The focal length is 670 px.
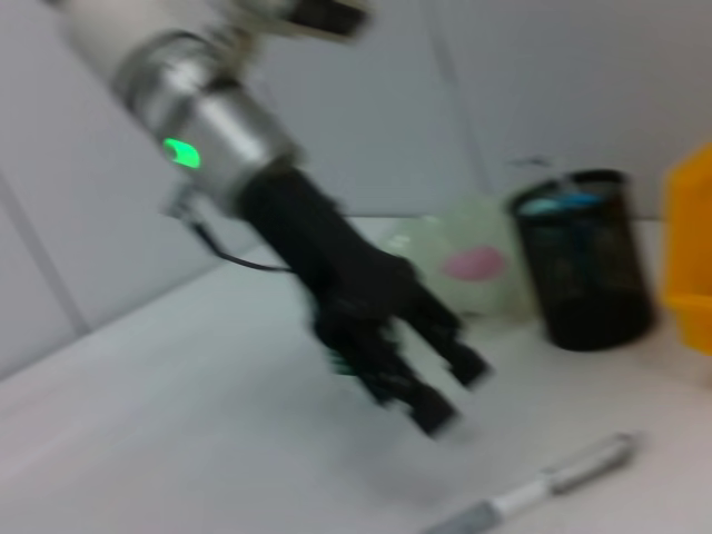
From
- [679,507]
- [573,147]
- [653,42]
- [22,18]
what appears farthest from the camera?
[22,18]

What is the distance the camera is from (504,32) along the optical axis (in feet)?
2.206

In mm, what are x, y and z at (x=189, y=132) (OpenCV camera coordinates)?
(-94, -73, 366)

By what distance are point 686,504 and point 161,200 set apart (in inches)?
32.75

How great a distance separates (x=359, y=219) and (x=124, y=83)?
65.9 cm

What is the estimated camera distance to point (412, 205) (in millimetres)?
924

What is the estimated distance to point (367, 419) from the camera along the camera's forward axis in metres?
0.487

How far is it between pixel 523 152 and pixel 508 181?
0.045 meters

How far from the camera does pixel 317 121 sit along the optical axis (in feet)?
3.263

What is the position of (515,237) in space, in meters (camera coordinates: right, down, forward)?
(0.107, -0.022, 0.475)

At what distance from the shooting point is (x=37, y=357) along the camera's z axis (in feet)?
3.028

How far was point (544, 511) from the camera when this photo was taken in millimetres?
350

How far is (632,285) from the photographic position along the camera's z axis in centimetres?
45.3

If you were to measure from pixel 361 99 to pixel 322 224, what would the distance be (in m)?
0.579

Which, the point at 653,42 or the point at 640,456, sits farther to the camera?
the point at 653,42

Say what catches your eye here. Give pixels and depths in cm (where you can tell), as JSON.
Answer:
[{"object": "black mesh pen holder", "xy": [581, 259]}, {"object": "pink peach", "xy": [473, 264], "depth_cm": 56.2}, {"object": "green fruit plate", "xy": [439, 250]}]

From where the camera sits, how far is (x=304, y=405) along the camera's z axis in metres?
0.541

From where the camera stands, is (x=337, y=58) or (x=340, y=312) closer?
(x=340, y=312)
